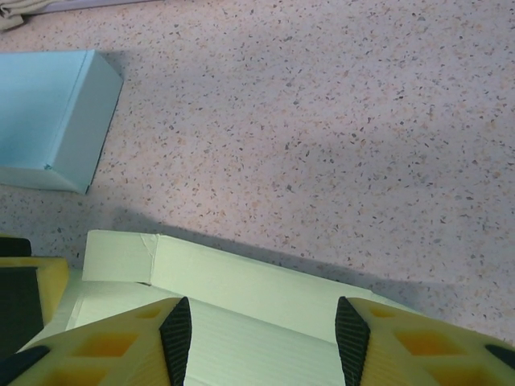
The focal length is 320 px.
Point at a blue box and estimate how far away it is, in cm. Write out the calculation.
Position in the image: (58, 96)
Edges: (61, 52), (61, 190)
Apparent size = 190 - 52 = 138 px
Physical size ≈ 11.0 cm
Depth = focal length * physical size / apparent size = 320 * 11.0 / 138 = 25.5 cm
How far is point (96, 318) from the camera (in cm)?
22.7
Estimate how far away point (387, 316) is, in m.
0.075
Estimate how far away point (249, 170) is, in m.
0.232
